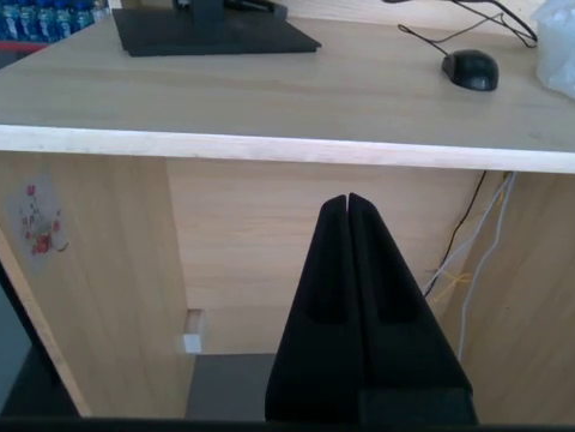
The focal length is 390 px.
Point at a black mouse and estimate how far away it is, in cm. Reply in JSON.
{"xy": [470, 66], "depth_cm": 41.1}
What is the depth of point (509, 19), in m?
0.683
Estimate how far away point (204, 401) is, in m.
1.034
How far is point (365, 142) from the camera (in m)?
0.291
